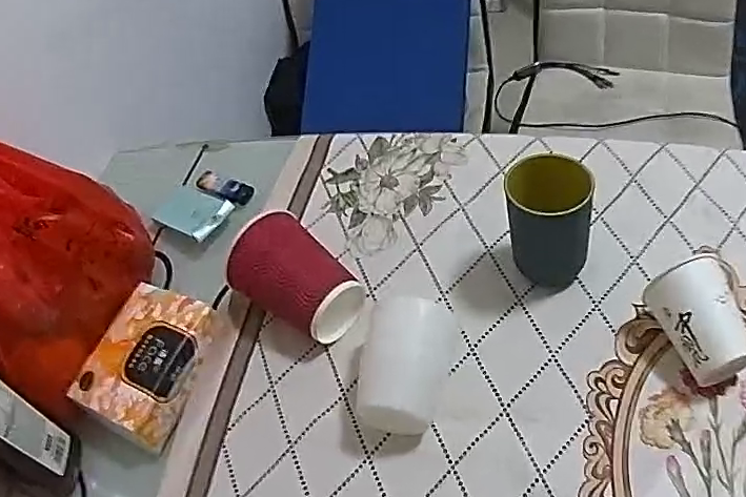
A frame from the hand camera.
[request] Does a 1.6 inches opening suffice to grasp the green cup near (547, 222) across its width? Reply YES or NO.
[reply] NO
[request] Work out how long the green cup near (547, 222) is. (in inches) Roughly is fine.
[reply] 5
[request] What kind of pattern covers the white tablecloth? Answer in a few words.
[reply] Dotted diamond lattice with flowers
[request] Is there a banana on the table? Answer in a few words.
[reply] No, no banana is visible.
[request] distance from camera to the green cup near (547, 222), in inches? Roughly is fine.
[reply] 19
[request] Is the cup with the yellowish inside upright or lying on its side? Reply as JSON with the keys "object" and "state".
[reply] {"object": "cup with yellowish inside", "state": "upright"}
